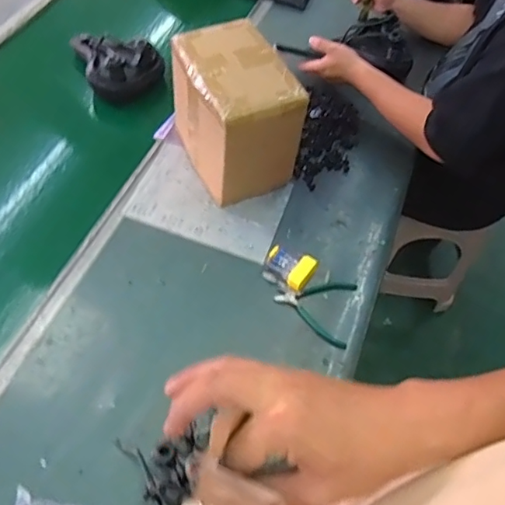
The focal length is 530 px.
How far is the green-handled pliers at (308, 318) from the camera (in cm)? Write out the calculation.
Edges: (278, 290), (356, 290)
Real size across the view ≈ 13.9 cm
Apparent size = 356 − 278 = 78 px
Distance from the camera = focal length × real size ÷ apparent size = 530 × 13.9 ÷ 78 = 94.4 cm
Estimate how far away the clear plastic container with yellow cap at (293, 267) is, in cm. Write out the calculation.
Edges: (268, 252), (310, 279)
Real size across the view ≈ 9.2 cm
Apparent size = √((310 − 268)² + (279 − 252)²) = 50 px
Distance from the camera = focal length × real size ÷ apparent size = 530 × 9.2 ÷ 50 = 97.5 cm
